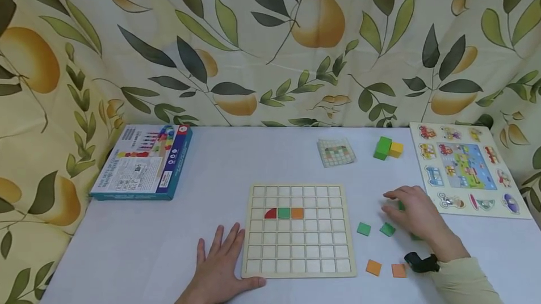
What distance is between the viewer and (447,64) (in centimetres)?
56.9

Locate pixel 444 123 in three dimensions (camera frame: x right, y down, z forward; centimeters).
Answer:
(49.8, -9.1, 73.4)

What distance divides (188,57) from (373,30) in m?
0.37

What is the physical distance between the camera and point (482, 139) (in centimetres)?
69.4

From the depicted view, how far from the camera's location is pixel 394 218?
0.54 m

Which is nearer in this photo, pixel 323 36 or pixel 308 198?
pixel 323 36

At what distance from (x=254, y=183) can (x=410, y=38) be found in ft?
1.56

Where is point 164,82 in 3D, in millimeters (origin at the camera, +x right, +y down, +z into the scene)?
(-239, -176, 639)

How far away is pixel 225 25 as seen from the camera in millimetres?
494

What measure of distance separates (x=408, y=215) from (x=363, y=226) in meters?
0.11

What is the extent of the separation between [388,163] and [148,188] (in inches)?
22.50

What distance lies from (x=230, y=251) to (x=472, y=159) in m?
0.64

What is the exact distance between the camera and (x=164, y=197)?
629mm

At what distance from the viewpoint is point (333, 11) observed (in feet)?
1.50

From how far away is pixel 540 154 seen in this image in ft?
1.85

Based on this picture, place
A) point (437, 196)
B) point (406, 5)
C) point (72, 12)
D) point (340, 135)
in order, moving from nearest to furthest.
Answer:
point (406, 5)
point (72, 12)
point (437, 196)
point (340, 135)

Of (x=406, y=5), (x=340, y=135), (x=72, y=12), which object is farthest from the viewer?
(x=340, y=135)

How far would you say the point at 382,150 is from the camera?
0.67m

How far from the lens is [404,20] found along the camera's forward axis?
1.559ft

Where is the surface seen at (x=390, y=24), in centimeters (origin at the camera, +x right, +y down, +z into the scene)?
(22.3, -26.4, 48.4)

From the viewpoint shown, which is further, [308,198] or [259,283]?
[308,198]

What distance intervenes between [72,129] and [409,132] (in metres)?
0.79

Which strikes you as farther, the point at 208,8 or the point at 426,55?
the point at 426,55
